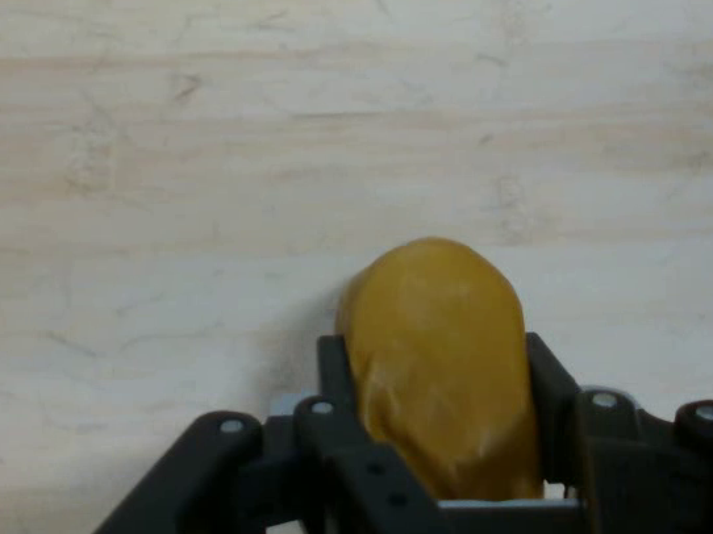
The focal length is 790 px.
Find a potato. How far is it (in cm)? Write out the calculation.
Pixel: (446, 354)
Edges: (354, 382), (528, 362)
Size in pixels = √((528 − 354)² + (382 − 362)²) = 175 px
Actual size ≈ 3.8 cm
Distance from the camera = focal length × actual size ÷ size in pixels = 790 × 3.8 ÷ 175 = 17.2 cm
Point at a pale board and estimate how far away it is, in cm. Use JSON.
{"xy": [145, 170], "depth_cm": 22.9}
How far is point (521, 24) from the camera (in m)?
0.250
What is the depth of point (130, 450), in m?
0.206
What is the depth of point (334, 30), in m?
0.247
